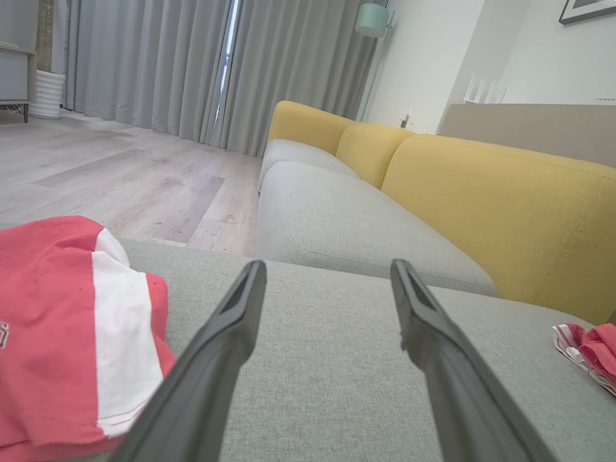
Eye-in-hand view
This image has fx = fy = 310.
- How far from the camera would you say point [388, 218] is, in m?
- 0.896 metres
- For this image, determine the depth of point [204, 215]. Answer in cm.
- 154.3 centimetres
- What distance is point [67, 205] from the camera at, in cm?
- 127.3 centimetres
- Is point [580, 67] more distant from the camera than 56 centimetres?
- yes
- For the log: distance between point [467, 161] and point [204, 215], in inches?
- 45.9 inches
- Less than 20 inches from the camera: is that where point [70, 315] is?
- yes
